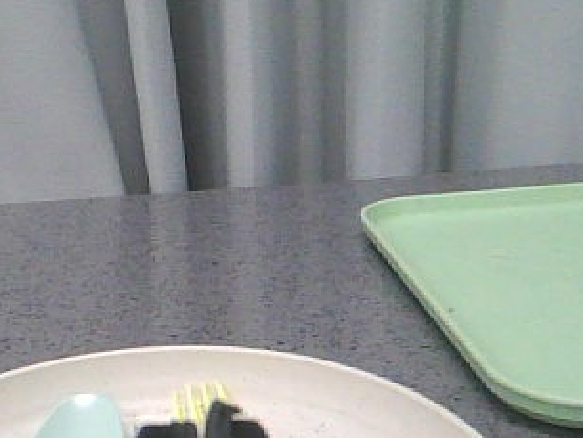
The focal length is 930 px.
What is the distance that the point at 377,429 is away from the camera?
301mm

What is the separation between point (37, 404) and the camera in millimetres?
319

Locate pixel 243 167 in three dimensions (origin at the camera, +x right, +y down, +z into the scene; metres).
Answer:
(-0.034, -0.036, 0.662)

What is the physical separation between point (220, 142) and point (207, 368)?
13.75 inches

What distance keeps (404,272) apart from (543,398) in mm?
137

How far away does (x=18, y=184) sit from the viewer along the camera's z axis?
637 millimetres

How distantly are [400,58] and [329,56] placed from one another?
0.049 m

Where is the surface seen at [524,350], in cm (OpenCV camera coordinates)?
(9.3, 5.3, 38.6)

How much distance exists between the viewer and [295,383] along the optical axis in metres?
0.323

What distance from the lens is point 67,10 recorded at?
607 millimetres

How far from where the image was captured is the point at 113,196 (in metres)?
0.652

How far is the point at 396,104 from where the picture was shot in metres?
0.667

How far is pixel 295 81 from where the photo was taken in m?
0.669

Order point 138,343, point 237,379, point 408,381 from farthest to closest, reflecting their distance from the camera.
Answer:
1. point 138,343
2. point 408,381
3. point 237,379

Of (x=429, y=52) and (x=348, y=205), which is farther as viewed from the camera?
(x=429, y=52)

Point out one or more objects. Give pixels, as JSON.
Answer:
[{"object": "yellow fork", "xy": [199, 398]}]

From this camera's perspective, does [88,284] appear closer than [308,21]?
Yes

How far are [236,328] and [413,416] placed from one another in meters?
0.145
